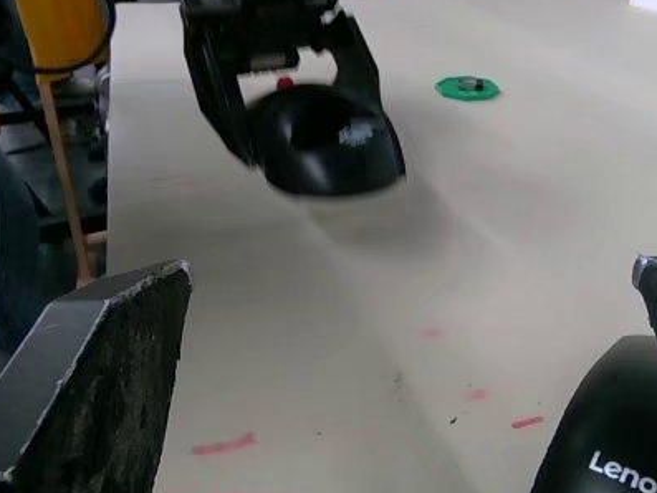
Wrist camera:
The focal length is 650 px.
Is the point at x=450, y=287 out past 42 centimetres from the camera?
no
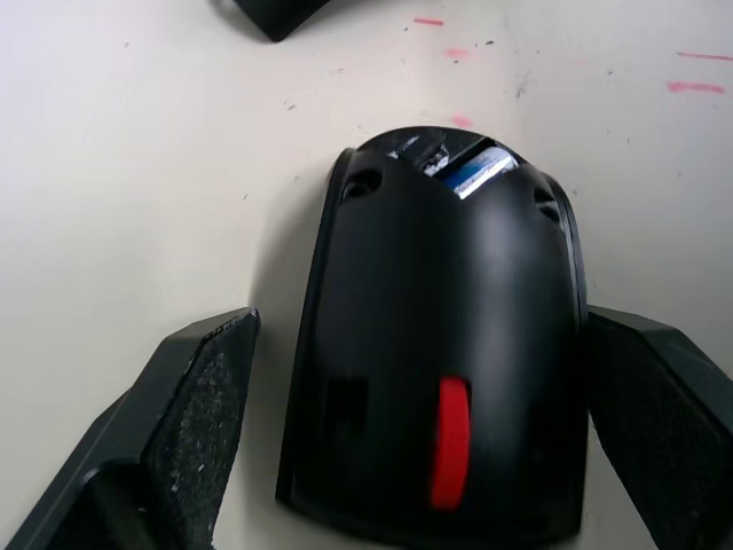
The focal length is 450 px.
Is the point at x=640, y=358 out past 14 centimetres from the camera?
no
